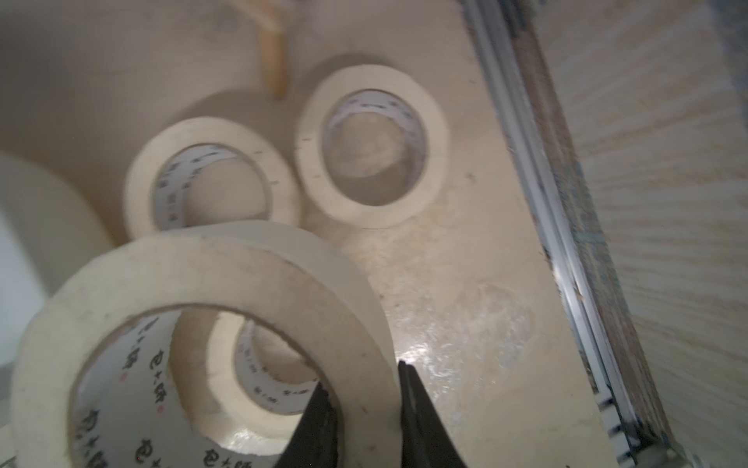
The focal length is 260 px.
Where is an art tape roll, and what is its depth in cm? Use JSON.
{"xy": [364, 88], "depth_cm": 19.7}
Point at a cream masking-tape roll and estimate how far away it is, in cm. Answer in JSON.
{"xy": [198, 142], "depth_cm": 18.6}
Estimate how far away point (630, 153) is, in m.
0.221
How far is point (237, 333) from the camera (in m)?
0.191
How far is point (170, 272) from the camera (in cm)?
6.7
